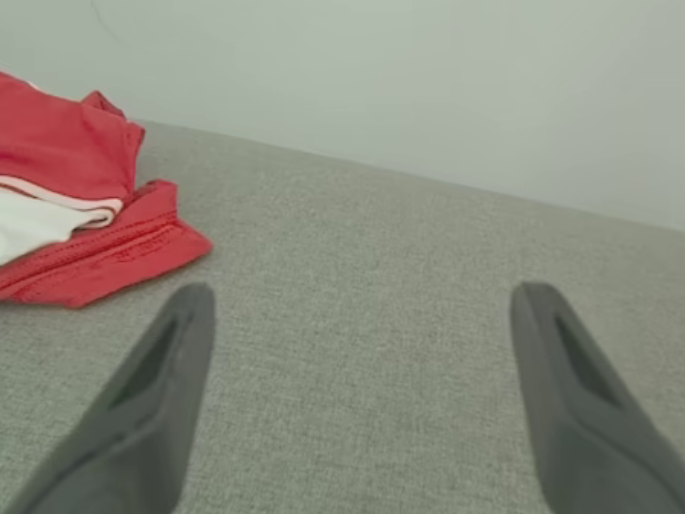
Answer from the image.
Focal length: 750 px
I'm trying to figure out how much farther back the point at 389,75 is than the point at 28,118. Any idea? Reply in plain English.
That's about 27.5 cm.

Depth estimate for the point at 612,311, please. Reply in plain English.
It's 35.8 cm away.

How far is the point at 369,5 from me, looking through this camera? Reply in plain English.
The camera is 61.8 cm from the point at 369,5.

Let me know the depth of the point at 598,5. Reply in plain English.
59.3 cm, roughly.

